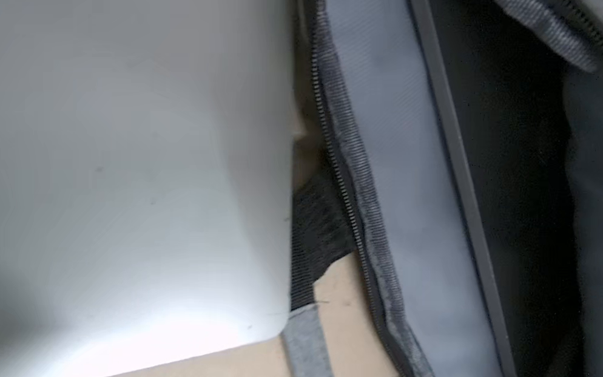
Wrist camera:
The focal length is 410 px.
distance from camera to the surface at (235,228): 6.1 in
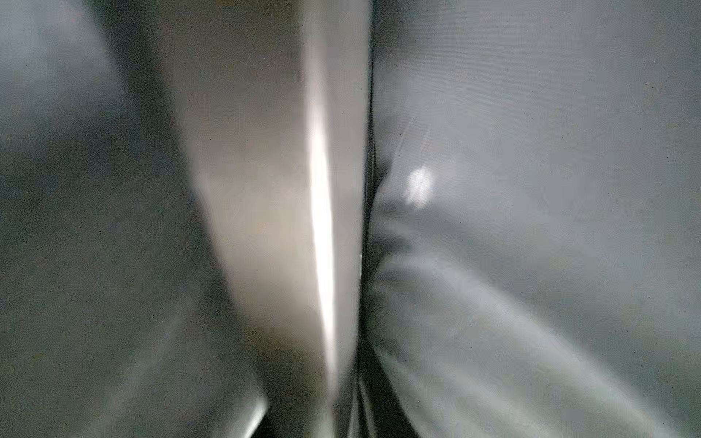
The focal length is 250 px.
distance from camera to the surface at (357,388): 3.7 in
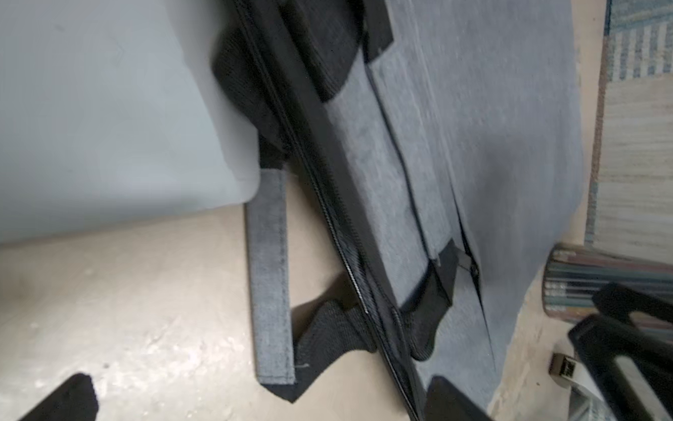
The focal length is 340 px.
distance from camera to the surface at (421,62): 6.9 in
